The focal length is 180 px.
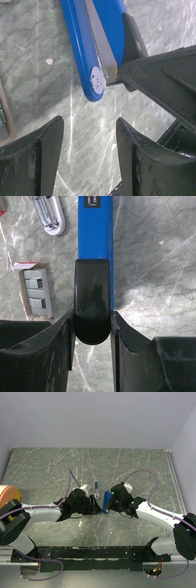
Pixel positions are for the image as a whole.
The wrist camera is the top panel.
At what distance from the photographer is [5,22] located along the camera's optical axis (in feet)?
0.475

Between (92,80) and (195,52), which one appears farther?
(92,80)

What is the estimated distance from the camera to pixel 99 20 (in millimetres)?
151

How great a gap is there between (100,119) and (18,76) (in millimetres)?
120

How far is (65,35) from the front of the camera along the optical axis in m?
0.185

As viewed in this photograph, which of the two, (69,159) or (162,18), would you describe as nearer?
(69,159)

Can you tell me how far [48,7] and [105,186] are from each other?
0.822ft

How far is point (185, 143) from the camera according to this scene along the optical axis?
15.20 inches

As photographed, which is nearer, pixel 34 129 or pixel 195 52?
pixel 195 52

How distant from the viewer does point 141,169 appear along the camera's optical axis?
0.069 meters

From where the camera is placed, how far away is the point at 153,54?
30.7 cm

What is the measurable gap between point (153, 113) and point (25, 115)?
0.798 ft

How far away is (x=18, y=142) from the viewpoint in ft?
0.291

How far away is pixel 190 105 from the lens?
13.1 cm

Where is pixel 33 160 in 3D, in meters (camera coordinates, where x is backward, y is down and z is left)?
(-0.079, 0.028, 0.029)

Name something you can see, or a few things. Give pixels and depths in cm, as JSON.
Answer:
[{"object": "open cardboard tray", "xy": [4, 107], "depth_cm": 14.8}]

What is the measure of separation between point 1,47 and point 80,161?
15.8cm

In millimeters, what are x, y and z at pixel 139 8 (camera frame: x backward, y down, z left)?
(-262, -133, -61)
